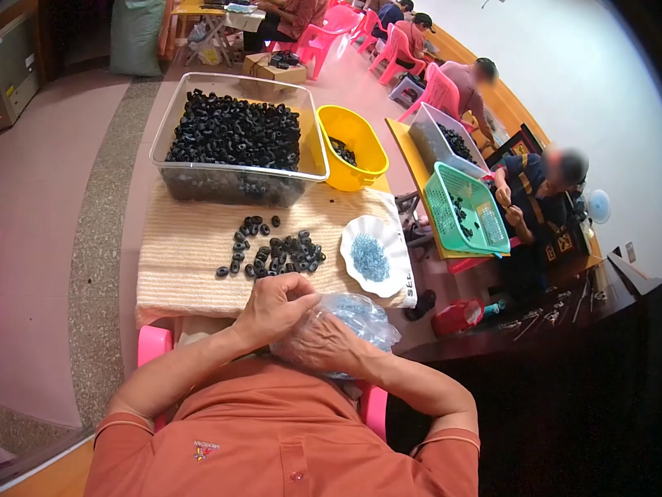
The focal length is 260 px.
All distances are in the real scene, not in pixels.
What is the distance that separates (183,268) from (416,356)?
3.966 ft

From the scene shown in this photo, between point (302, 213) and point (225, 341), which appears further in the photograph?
point (302, 213)

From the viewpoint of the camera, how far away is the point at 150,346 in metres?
0.32

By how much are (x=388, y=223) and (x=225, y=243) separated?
0.40 m

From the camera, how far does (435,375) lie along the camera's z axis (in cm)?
34.4

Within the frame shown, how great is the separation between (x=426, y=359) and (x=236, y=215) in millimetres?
1225

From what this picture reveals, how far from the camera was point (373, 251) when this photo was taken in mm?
550

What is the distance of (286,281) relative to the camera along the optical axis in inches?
13.09

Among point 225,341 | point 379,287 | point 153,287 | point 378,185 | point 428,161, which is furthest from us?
point 428,161

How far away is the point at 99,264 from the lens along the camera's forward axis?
675 mm

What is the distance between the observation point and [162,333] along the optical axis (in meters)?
0.34

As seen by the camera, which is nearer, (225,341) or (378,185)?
(225,341)

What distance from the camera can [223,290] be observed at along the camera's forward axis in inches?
16.22

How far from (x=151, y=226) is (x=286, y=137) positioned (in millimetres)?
343

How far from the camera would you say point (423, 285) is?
1374 mm

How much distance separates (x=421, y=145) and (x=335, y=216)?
1.914ft

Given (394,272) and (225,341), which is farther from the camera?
(394,272)

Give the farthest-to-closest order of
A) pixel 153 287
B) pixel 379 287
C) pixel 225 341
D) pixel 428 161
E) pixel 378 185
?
pixel 428 161 → pixel 378 185 → pixel 379 287 → pixel 153 287 → pixel 225 341

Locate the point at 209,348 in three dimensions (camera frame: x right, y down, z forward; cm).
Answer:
(-15.2, 12.9, 28.2)

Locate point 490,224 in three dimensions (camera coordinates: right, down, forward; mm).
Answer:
(670, -100, 917)

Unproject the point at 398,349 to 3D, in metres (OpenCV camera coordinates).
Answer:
(0.358, 0.509, 1.211)

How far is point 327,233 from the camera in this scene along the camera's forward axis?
1.825 ft

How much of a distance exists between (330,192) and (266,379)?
0.43 metres
